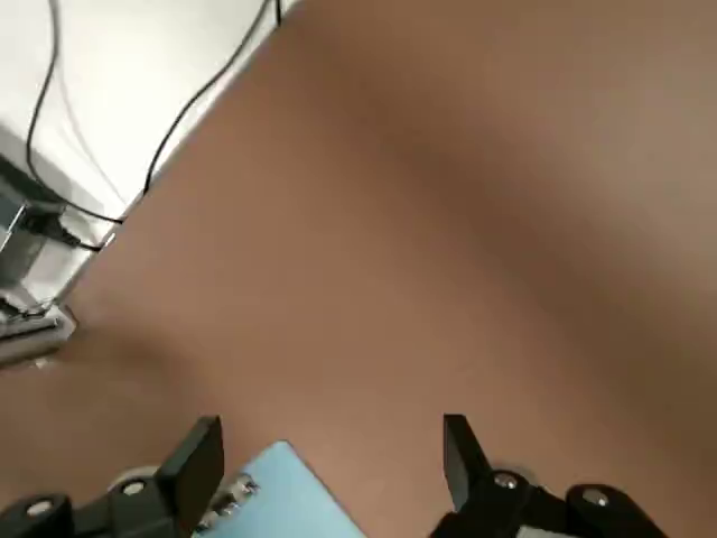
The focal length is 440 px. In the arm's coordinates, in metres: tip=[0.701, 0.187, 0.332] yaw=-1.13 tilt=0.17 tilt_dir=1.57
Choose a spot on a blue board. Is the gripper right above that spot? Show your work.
Blue board: at (281, 500)
Where the gripper would land: (397, 308)
Offset right in the picture ≈ -0.131 m
Offset up in the picture ≈ -0.219 m
Picture right, in the arm's axes = (cos(yaw), sin(yaw)) = (cos(-1.13), sin(-1.13)) = (0.427, -0.904)
Picture up, in the arm's axes = (-sin(yaw), cos(yaw)) = (0.904, 0.427)
Move = offset right × picture right + offset up × picture up = -0.131 × (0.427, -0.904) + (-0.219) × (0.904, 0.427) = (-0.254, 0.025) m
Goal = tip + move = (0.701, 0.187) + (-0.254, 0.025) = (0.447, 0.212) m
Length of the move = √((-0.254)² + 0.025²) = 0.255 m
Lined up (within 0.02 m)? 0.255 ≥ 0.02, so no
